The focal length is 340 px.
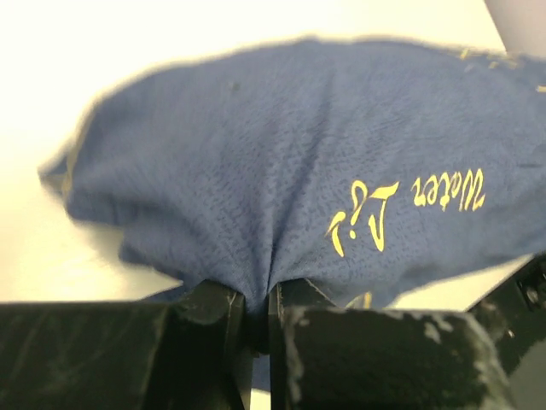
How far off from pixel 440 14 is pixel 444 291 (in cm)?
60.6

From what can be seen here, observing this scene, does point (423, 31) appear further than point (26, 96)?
Yes

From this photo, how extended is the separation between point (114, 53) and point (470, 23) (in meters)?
0.797

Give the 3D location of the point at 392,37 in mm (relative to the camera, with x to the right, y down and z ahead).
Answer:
(226, -335, 648)

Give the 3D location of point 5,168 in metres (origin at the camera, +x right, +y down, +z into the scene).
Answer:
(-0.284, -0.041, 0.345)

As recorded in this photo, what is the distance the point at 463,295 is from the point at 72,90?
26.45 inches

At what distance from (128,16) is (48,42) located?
10.4cm

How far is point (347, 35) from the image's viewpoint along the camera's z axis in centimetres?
59.6

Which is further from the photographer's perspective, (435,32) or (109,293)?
(435,32)

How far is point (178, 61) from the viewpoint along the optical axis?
0.450 m

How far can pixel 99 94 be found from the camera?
0.399 m

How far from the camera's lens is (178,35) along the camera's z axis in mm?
460

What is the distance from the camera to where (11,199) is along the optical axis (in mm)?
342

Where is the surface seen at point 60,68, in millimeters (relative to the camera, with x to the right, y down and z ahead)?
(-254, -164, 388)

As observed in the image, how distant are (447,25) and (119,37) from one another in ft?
2.274

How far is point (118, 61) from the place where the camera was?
1.368 feet

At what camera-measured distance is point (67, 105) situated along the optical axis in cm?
38.2

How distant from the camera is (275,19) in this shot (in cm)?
53.5

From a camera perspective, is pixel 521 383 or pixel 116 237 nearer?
pixel 116 237

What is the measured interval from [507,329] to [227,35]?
702 mm

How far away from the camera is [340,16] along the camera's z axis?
0.600 meters
